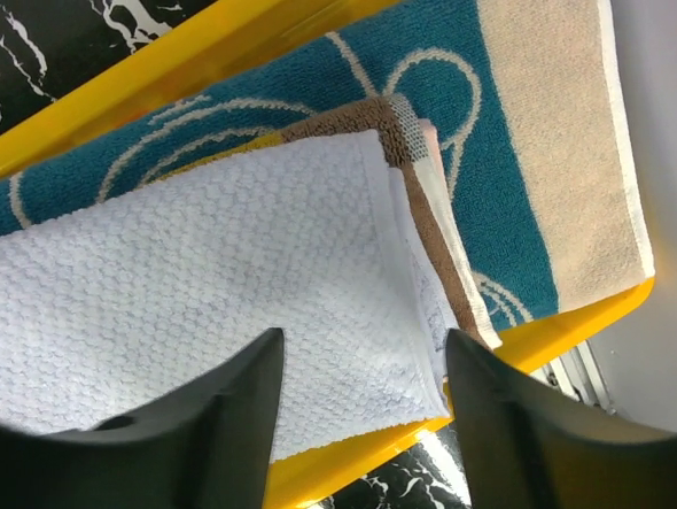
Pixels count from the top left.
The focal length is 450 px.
Input: Estimate the distance from the fingertips to the towel at x=129, y=293. (Unit: cm)
Output: 8.1
Input: Robot self-check: advance 4.9cm in gripper direction; still short of the yellow tray at x=235, y=35?
Output: yes
Input: What lateral correction lines the TCP up with the yellow tray at x=235, y=35 (cm)? Count left as positive.
Output: +5.3
